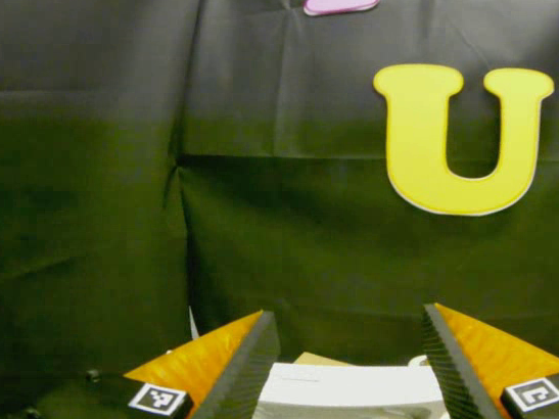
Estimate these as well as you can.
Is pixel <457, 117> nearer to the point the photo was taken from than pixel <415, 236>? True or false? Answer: True.
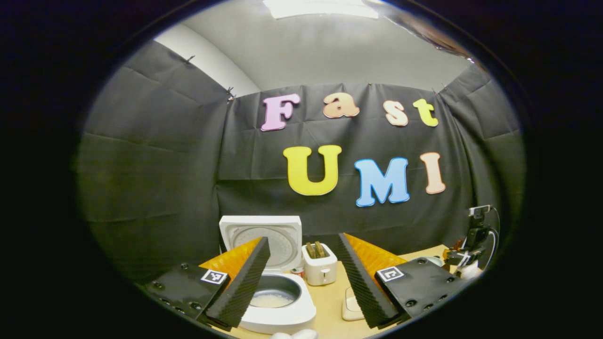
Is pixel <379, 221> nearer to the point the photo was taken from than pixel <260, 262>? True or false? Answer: False.
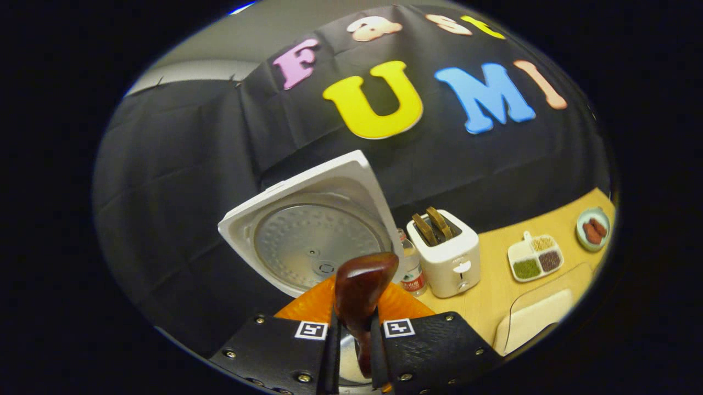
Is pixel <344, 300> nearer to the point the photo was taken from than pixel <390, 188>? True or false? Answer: True.
